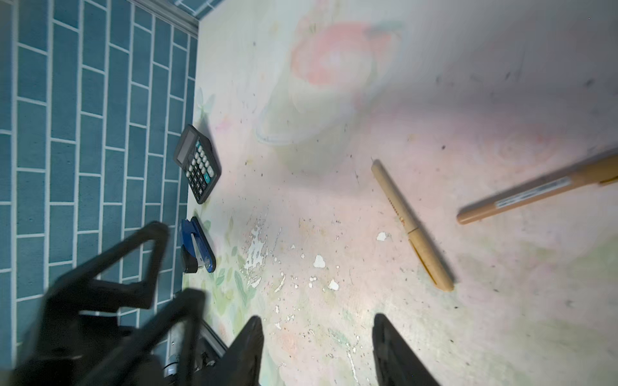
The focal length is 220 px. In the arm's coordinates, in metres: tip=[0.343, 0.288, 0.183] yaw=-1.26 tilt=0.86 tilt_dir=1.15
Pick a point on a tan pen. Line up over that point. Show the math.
Tan pen: at (417, 237)
Spot straight below the gripper: (420, 263)
Error right in the picture ≈ -0.001 m
Error up in the picture ≈ 0.024 m
Picture right, in the arm's axes = (cos(yaw), sin(yaw)) = (cos(-1.26), sin(-1.26)) = (0.306, -0.952)
Picture up, in the arm's axes = (-sin(yaw), cos(yaw)) = (0.952, 0.306)
Move = error right × picture right + error up × picture up = -0.001 × (0.306, -0.952) + 0.024 × (0.952, 0.306) = (0.023, 0.008) m
Goal = tip + move = (0.343, 0.288) + (0.023, 0.008) = (0.366, 0.296) m
Distance to move = √(0.023² + 0.008²) = 0.024 m
Lined up already (within 0.02 m)? 0.024 ≥ 0.02, so no
